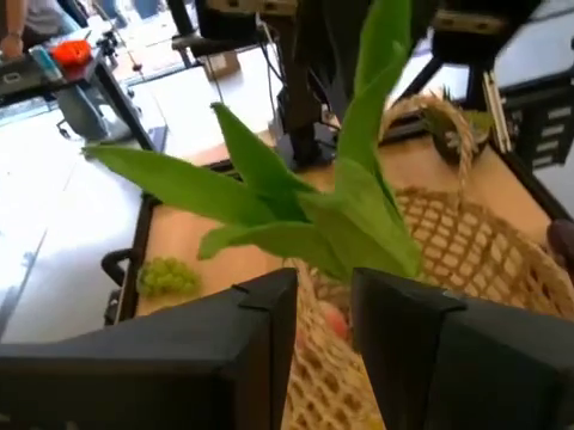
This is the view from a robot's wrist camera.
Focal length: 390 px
(1) Report the point-to-point distance between pixel (556, 160) and pixel (40, 145). (in feet) Say it as you would aloud.
Solution: Eleven feet.
(2) Report the point-to-point distance between pixel (30, 330) and pixel (478, 148). (in feet) Say it as you would aloud.
Solution: Six feet.
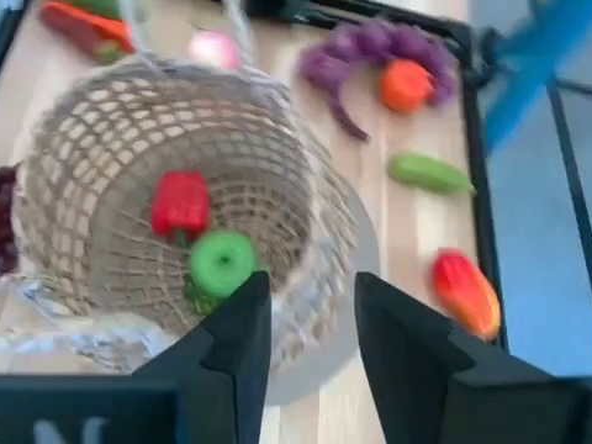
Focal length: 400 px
(3) Report the point-to-point distance between pixel (326, 174) and pixel (572, 253). (in feet) Say it as you would aloud.
Solution: Six feet.
(4) Report the point-to-point distance between pixel (197, 333) and pixel (294, 62). (in feet) Say it as you would aloud.
Solution: Two feet.
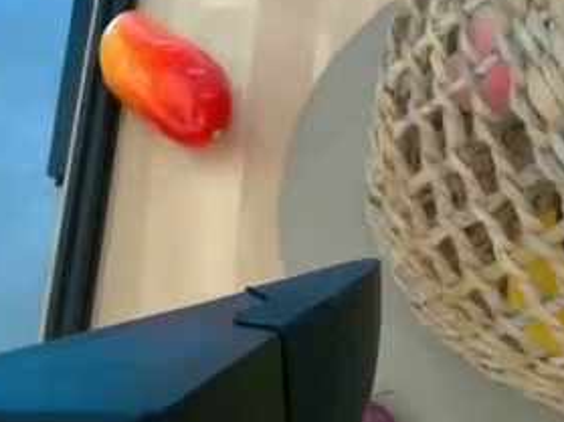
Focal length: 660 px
(5) Report the point-to-point distance between pixel (308, 47) and pixel (25, 134). (in feet) Say it as you would aloud.
Solution: Four feet.
